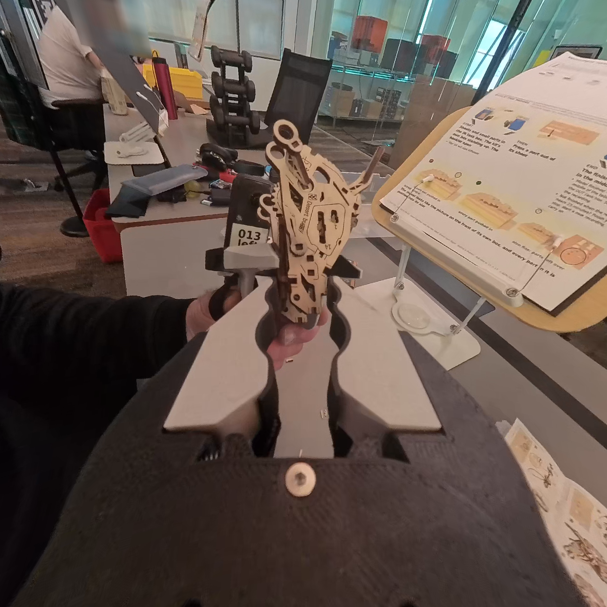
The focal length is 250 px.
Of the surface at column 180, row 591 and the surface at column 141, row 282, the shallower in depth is the surface at column 180, row 591.
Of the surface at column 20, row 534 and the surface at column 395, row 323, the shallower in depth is the surface at column 20, row 534.
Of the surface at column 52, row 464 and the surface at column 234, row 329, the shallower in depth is the surface at column 234, row 329.
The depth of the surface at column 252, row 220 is 26.9 cm.
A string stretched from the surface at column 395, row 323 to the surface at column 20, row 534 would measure 50.7 cm.
